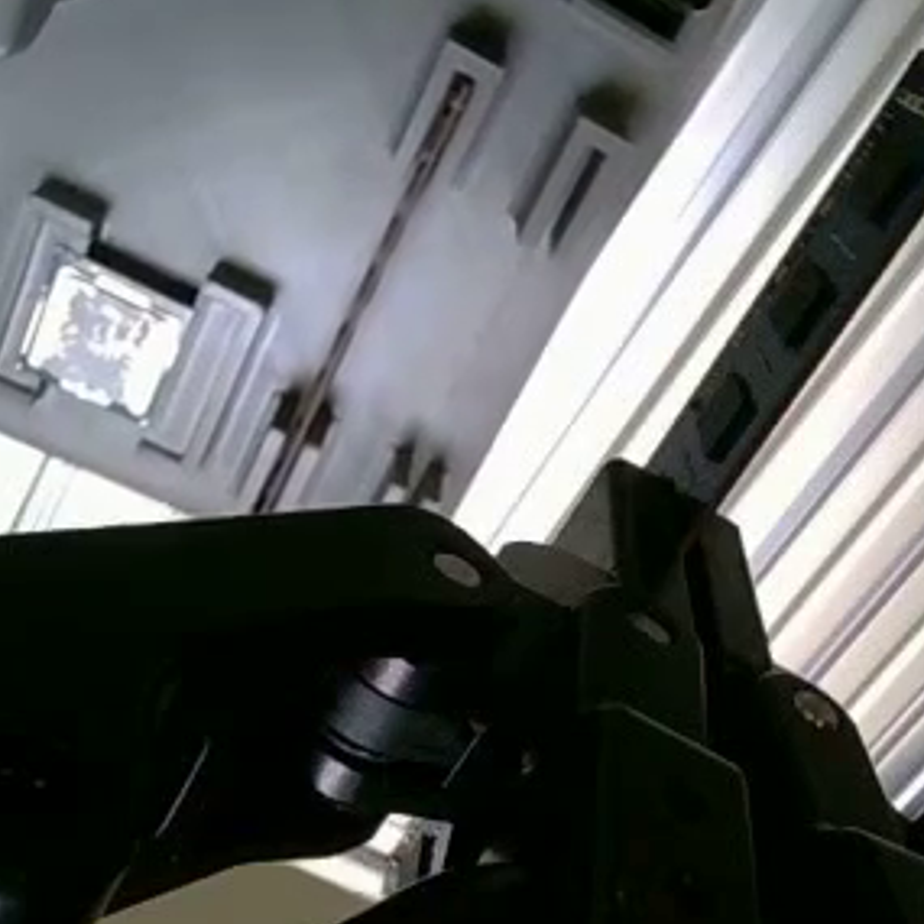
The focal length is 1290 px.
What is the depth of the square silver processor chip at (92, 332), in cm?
32.2
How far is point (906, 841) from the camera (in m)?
0.12
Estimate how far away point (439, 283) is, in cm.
34.8
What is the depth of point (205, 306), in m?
0.34
